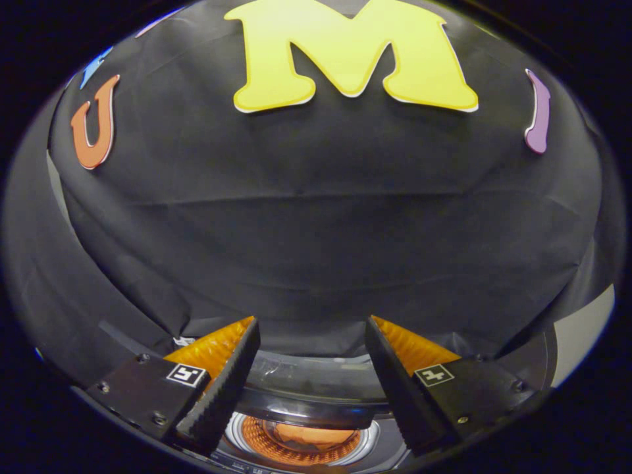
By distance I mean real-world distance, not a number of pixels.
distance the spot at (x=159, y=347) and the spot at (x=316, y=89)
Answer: That's roughly 130.5 cm.
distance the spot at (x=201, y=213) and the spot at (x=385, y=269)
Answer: That's roughly 42.2 cm.
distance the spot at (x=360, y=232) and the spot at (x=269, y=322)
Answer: That's roughly 53.1 cm.
